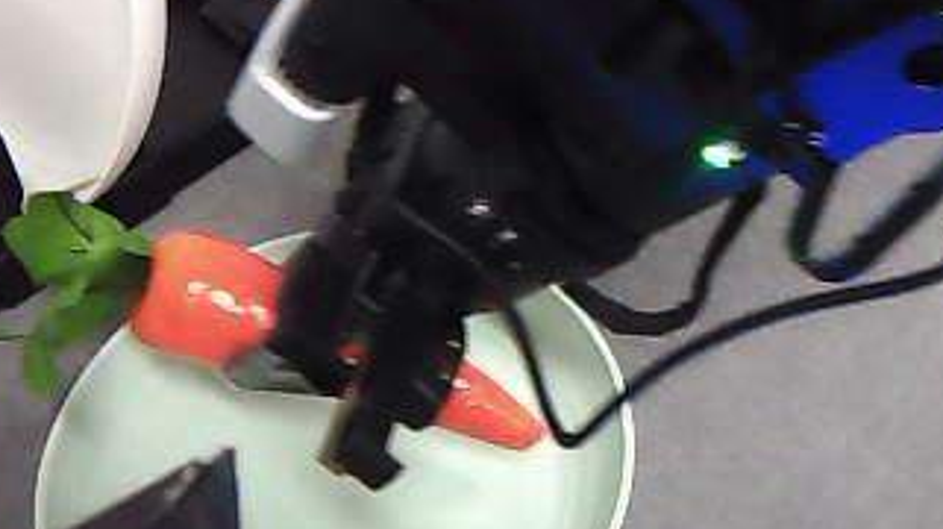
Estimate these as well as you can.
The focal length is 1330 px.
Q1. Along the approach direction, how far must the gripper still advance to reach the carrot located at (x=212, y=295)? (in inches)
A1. 12.3 inches

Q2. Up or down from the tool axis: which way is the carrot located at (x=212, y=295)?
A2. down

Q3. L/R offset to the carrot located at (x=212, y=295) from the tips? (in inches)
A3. left 5.8 inches

